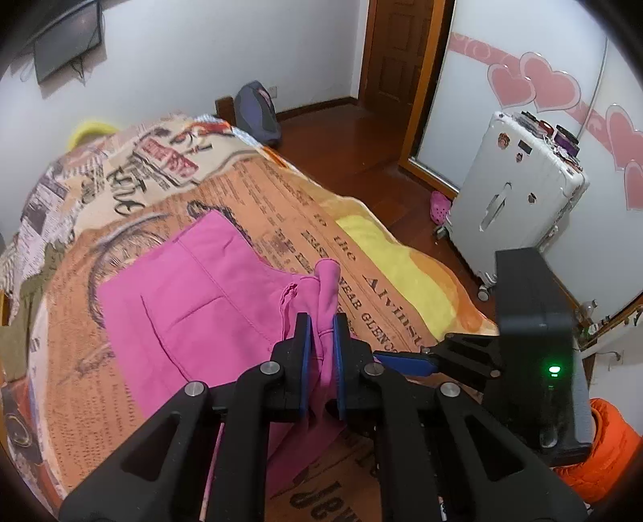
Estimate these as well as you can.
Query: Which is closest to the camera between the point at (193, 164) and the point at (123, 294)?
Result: the point at (123, 294)
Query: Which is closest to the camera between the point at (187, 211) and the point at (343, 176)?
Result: the point at (187, 211)
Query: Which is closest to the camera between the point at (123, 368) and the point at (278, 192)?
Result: the point at (123, 368)
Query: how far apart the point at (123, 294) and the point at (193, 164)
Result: 30.0 cm
